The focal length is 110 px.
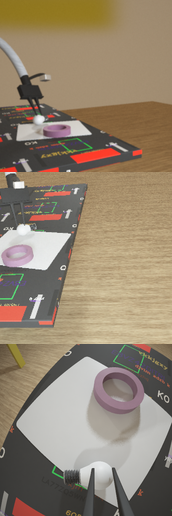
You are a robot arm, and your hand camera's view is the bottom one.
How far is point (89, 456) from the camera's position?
194mm

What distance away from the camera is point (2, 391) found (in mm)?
1135

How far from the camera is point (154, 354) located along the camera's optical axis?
272mm

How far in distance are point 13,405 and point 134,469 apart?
4.485 ft

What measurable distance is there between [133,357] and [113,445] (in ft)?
0.89

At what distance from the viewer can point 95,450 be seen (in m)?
0.20

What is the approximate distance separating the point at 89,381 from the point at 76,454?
0.16 metres

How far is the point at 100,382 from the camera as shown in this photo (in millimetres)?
202

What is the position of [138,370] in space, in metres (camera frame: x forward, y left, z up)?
(0.245, -0.141, 0.165)

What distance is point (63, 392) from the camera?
0.22m

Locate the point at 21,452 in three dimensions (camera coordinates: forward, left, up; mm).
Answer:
(194, 132, -45)

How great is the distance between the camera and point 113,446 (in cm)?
19.8

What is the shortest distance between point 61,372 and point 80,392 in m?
0.08

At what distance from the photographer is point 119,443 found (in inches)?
7.85

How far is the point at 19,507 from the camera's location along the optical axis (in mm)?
166

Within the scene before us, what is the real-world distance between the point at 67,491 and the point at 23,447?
0.396 ft

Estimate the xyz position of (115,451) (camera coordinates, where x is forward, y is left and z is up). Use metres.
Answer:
(0.196, -0.055, -0.040)
